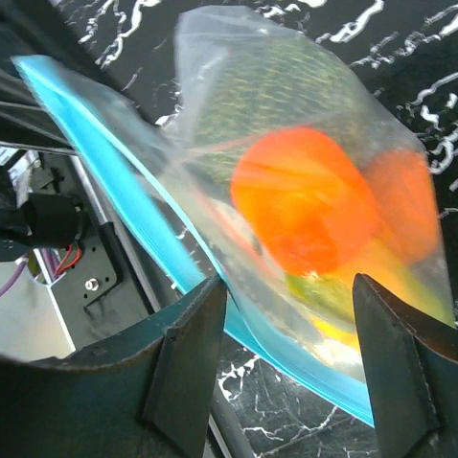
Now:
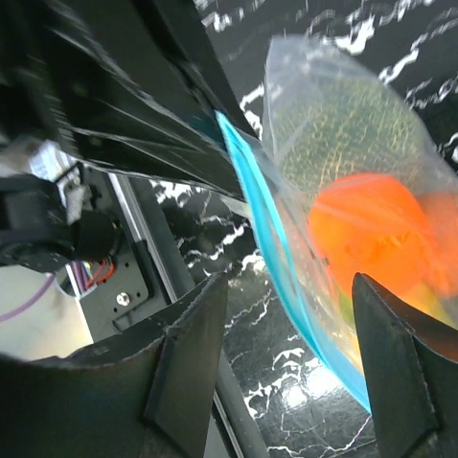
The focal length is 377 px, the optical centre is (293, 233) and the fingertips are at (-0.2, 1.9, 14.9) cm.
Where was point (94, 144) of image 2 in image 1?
out of view
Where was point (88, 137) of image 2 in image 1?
out of view
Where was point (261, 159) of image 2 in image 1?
[126, 119]
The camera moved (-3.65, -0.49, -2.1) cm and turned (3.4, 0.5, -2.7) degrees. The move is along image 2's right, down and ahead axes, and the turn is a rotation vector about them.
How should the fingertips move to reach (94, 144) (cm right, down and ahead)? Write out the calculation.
Match in image 1: out of view, so can't triangulate
Depth by eye ≈ 14.8 cm
Right of the camera = (x - centre x) × depth / focal length = (94 - 293) × 14.8 / 377 = -7.8 cm
Down from the camera = (y - centre y) × depth / focal length = (144 - 233) × 14.8 / 377 = -3.5 cm
From the fingertips = (right, down, depth) - fingertips = (-7.8, -3.5, 14.8) - (-0.2, 1.9, 14.9) = (-7.6, -5.4, -0.1) cm
Between the fingers? no
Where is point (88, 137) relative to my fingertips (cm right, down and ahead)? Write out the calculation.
Match in image 1: out of view, so can't triangulate
Depth by eye ≈ 14.3 cm
Right of the camera = (x - centre x) × depth / focal length = (88 - 293) × 14.3 / 377 = -7.8 cm
Down from the camera = (y - centre y) × depth / focal length = (137 - 233) × 14.3 / 377 = -3.6 cm
From the fingertips = (right, down, depth) - fingertips = (-7.8, -3.6, 14.3) - (-0.2, 1.9, 14.9) = (-7.6, -5.5, -0.6) cm
Between the fingers? no
